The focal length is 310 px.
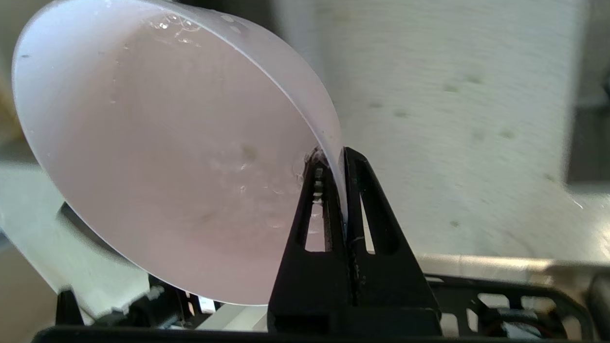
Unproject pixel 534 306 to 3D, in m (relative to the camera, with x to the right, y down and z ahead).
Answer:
(0.310, 0.183, 0.416)

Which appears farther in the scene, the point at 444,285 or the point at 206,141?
the point at 444,285

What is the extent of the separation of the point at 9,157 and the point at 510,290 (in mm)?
1007

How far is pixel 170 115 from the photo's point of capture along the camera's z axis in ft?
0.52

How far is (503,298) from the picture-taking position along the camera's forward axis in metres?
0.43

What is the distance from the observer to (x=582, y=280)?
385mm

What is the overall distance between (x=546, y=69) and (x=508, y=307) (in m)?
0.32

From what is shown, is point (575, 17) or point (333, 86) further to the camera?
point (333, 86)

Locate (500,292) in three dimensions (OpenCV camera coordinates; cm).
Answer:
(27.1, 16.7, 42.7)

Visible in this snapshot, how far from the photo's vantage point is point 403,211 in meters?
0.42

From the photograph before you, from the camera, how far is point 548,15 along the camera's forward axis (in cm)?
27.7

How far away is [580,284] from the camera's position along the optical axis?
0.39 m

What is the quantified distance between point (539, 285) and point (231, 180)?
0.44 meters

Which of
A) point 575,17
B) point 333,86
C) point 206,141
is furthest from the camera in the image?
point 333,86

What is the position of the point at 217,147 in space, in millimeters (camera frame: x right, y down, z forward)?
(-46, -13, 168)

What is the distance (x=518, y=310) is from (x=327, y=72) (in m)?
0.41

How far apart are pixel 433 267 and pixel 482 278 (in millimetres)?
64

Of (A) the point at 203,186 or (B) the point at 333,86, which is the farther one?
(B) the point at 333,86

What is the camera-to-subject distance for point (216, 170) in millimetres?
173

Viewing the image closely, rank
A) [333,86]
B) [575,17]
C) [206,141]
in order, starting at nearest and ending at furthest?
[206,141]
[575,17]
[333,86]

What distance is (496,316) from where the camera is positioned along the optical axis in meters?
0.42

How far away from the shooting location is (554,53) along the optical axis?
0.29 meters
